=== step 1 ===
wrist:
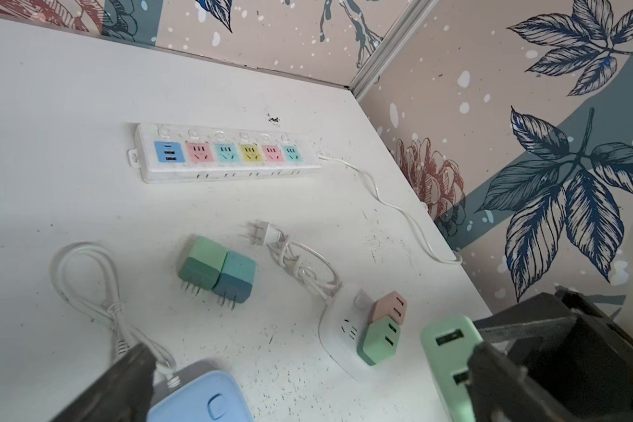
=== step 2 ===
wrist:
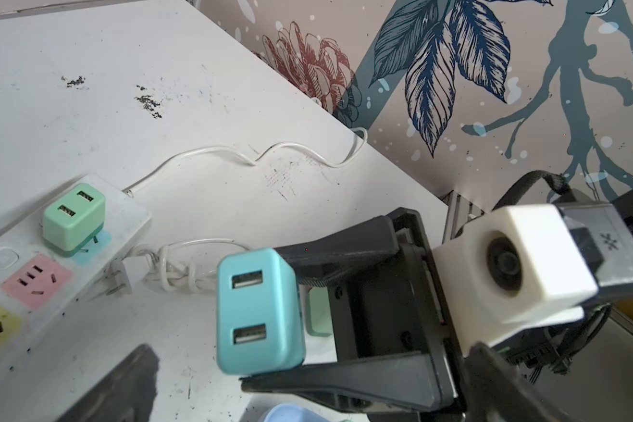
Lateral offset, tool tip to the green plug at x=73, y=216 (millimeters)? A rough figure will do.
184 left
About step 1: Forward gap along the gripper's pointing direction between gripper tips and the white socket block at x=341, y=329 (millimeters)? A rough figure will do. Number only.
227
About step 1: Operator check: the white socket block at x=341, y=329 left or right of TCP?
right
